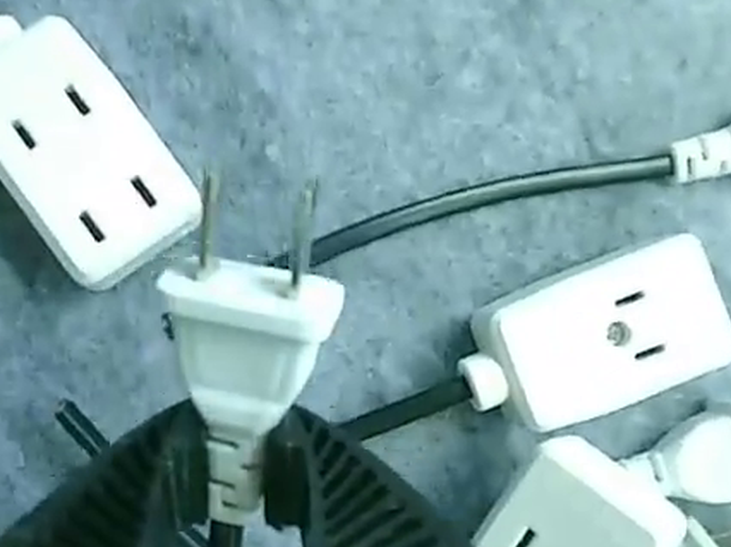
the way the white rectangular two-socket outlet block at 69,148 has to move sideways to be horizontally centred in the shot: right.
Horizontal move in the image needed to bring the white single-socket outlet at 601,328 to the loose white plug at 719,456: right.
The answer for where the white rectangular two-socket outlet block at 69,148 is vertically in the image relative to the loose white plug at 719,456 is up.
